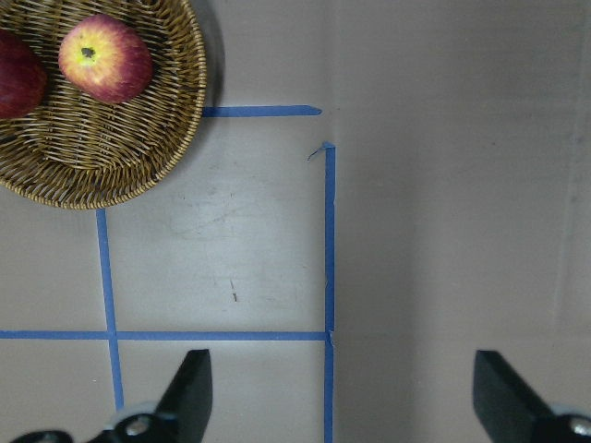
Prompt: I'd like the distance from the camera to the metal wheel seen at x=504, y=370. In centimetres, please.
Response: no metal wheel in this image

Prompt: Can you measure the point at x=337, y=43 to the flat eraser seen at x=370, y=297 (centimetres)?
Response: not in this picture

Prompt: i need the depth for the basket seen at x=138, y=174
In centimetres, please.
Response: 41.1 cm

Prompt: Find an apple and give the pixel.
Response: x=106, y=56

